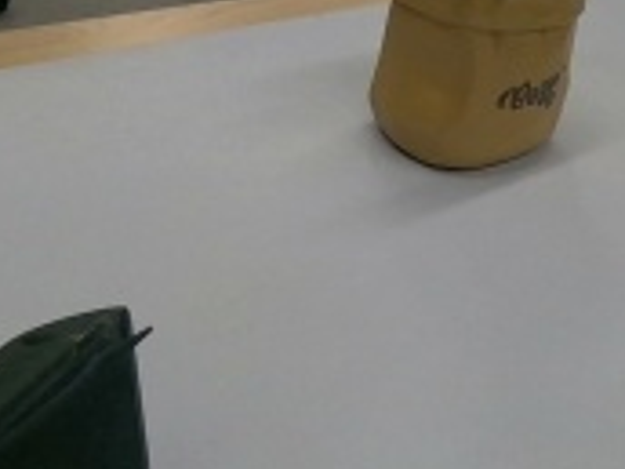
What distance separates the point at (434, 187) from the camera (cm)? 32cm
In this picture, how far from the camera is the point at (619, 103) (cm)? 39cm
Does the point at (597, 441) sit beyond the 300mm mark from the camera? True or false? false
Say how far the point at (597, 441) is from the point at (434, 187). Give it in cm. 14cm
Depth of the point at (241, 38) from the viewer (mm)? 437mm
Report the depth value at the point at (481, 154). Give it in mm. 319mm
